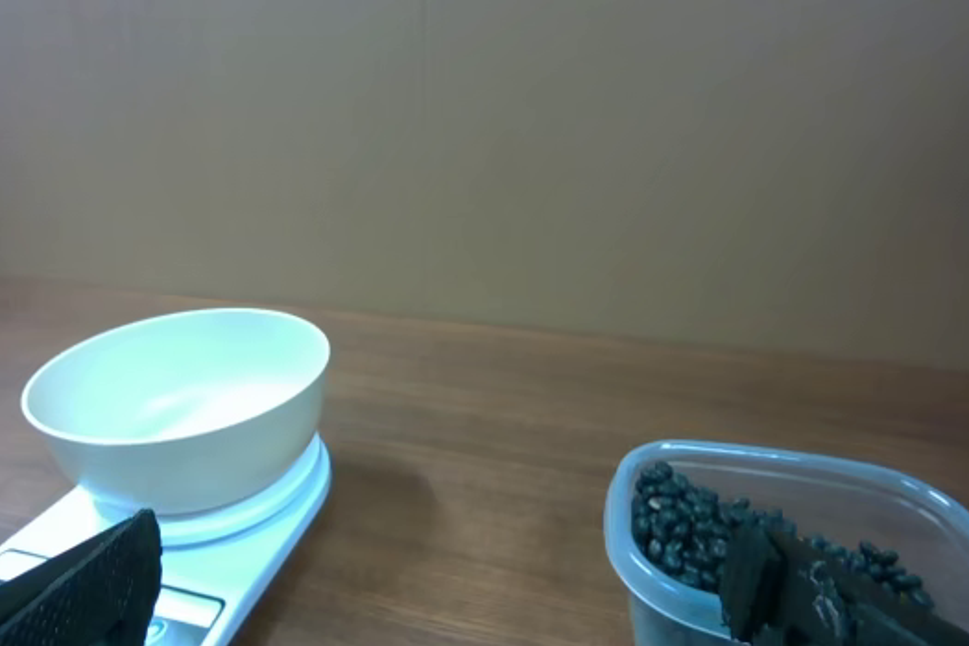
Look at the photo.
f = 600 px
With the gripper at the image centre, which of its sides is more likely to bump the white scale at (x=226, y=543), right or left? Return JSON.

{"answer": "left"}

Suppose the white scale at (x=226, y=543) gets bumped leftward in the photo. Does that move it toward the centre? Return JSON.

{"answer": "no"}

